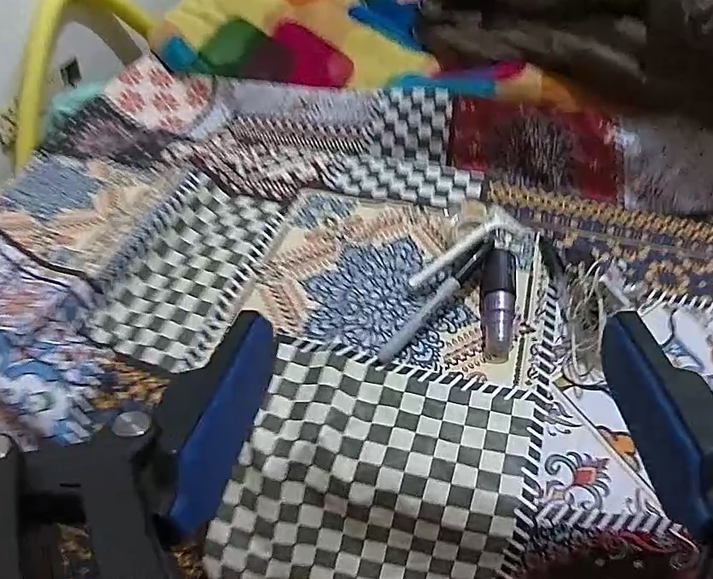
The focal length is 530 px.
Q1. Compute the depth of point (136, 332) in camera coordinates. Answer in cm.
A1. 38.5

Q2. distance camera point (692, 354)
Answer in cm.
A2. 34.6

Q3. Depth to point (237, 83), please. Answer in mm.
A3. 683

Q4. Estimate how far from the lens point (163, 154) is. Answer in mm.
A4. 545

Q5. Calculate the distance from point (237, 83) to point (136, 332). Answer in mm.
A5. 438

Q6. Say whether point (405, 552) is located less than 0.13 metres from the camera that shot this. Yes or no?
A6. no

